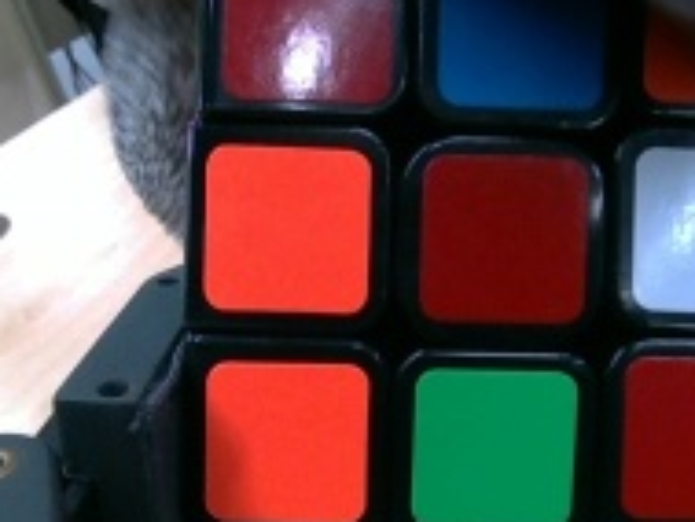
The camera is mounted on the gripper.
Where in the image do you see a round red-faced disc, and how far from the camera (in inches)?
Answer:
I can't answer that: there isn't a round red-faced disc in the photo.
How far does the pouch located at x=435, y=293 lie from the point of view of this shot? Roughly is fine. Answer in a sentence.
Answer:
I can't tell, because I don't see any pouch.
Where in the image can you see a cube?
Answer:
x=498, y=222
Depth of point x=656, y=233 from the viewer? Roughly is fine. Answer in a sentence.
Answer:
From where the picture was taken, point x=656, y=233 is about 3 inches away.
